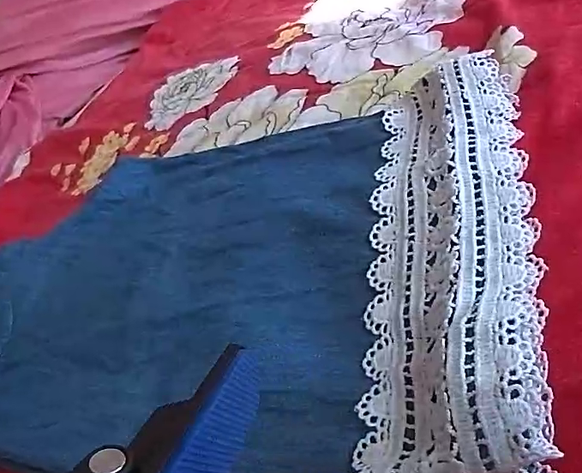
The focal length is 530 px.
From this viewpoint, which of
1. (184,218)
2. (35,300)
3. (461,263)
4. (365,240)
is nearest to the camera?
(461,263)

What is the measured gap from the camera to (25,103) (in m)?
0.77

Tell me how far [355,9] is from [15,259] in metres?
0.38

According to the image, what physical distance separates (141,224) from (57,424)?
133 mm

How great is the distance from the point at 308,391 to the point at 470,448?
0.245 feet

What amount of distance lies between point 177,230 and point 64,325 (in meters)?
0.10

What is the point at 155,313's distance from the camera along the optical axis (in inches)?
10.57

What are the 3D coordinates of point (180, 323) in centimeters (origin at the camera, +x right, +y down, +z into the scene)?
(-5.5, 4.2, 25.2)

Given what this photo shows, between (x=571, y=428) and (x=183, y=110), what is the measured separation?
41.9 centimetres

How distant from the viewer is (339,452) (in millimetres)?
170

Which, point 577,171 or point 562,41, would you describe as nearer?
point 577,171

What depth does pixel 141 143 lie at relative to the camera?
47.3 cm

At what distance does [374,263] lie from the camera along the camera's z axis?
0.21 meters

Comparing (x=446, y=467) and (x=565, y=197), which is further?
(x=565, y=197)

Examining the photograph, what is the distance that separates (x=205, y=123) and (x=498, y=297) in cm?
32.4

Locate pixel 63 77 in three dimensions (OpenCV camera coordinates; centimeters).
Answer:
(-41.0, -26.2, 82.9)

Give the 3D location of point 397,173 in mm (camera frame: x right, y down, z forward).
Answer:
(49, -29, 239)

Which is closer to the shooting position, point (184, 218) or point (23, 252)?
point (184, 218)

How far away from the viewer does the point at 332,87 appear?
0.37 metres

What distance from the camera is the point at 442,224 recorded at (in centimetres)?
19.8

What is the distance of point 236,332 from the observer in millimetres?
229

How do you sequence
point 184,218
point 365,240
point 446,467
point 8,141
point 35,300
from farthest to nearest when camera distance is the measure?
1. point 8,141
2. point 35,300
3. point 184,218
4. point 365,240
5. point 446,467

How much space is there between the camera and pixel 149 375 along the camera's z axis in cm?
24.3
